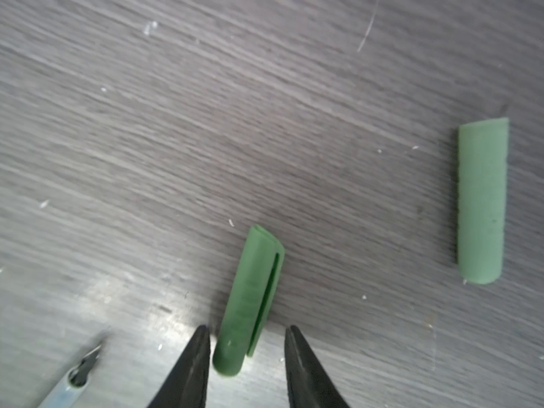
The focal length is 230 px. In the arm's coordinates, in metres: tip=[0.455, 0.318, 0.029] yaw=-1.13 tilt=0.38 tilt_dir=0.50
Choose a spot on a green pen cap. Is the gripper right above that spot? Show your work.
Green pen cap: at (250, 293)
Spot straight below the gripper: (246, 336)
Offset right in the picture ≈ 0.001 m
Offset up in the picture ≈ 0.019 m
Picture right, in the arm's axes = (cos(yaw), sin(yaw)) = (cos(-1.13), sin(-1.13)) = (0.427, -0.904)
Picture up, in the arm's axes = (-sin(yaw), cos(yaw)) = (0.904, 0.427)
Move = offset right × picture right + offset up × picture up = 0.001 × (0.427, -0.904) + 0.019 × (0.904, 0.427) = (0.018, 0.007) m
Goal = tip + move = (0.455, 0.318) + (0.018, 0.007) = (0.473, 0.325) m
Distance to move = √(0.018² + 0.007²) = 0.019 m
Lined up (within 0.02 m)? 0.019 < 0.02, so yes
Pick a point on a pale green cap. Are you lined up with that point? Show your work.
Pale green cap: at (481, 201)
Spot straight below the gripper: (246, 336)
Offset right in the picture ≈ 0.089 m
Offset up in the picture ≈ 0.052 m
Picture right, in the arm's axes = (cos(yaw), sin(yaw)) = (cos(-1.13), sin(-1.13)) = (0.427, -0.904)
Picture up, in the arm's axes = (-sin(yaw), cos(yaw)) = (0.904, 0.427)
Move = offset right × picture right + offset up × picture up = 0.089 × (0.427, -0.904) + 0.052 × (0.904, 0.427) = (0.085, -0.058) m
Goal = tip + move = (0.455, 0.318) + (0.085, -0.058) = (0.540, 0.260) m
Distance to move = √(0.085² + (-0.058)²) = 0.103 m
Lined up (within 0.02 m)? 0.103 ≥ 0.02, so no
